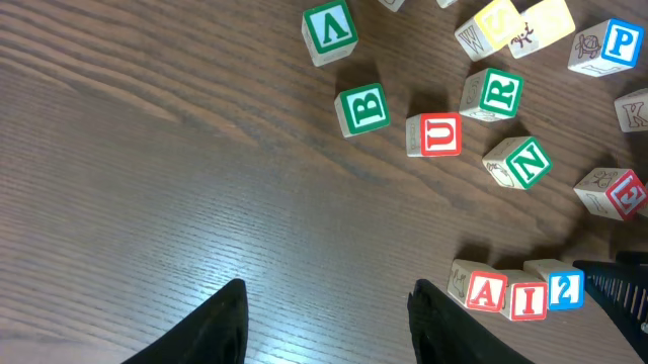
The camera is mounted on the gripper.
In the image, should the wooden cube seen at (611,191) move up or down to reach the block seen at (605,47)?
Up.
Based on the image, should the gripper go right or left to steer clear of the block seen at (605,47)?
Left.
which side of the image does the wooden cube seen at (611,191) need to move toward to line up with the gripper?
Left.
